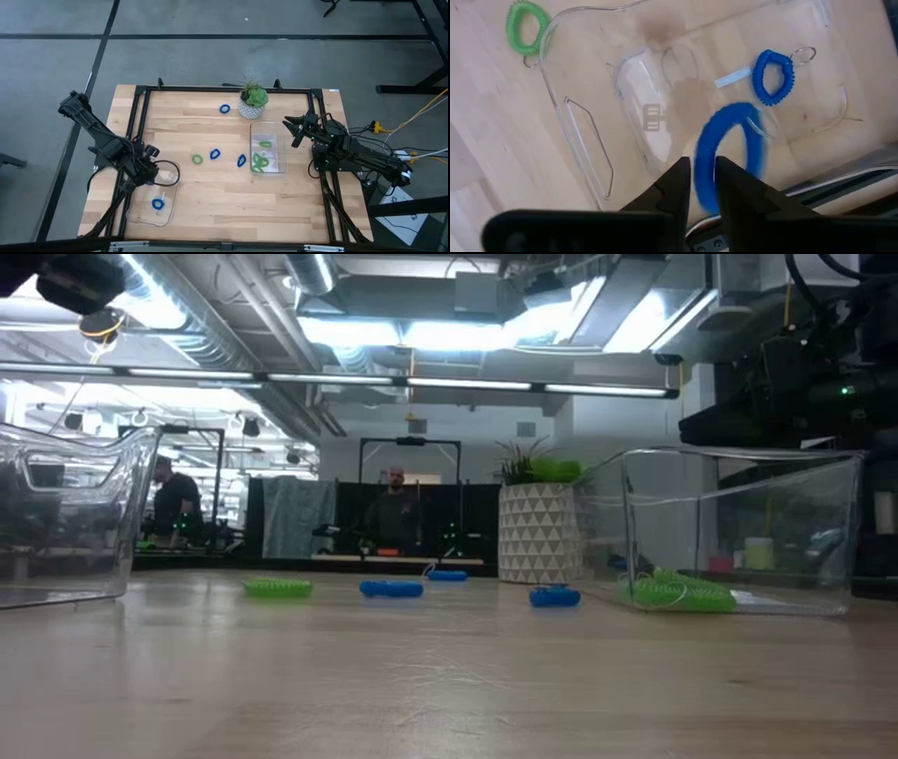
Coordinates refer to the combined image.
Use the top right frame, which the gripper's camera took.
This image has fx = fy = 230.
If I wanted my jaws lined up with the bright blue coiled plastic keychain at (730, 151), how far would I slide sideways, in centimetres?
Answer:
5.1 centimetres to the right.
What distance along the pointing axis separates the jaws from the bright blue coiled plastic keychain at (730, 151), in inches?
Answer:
About 5.2 inches, forward only.
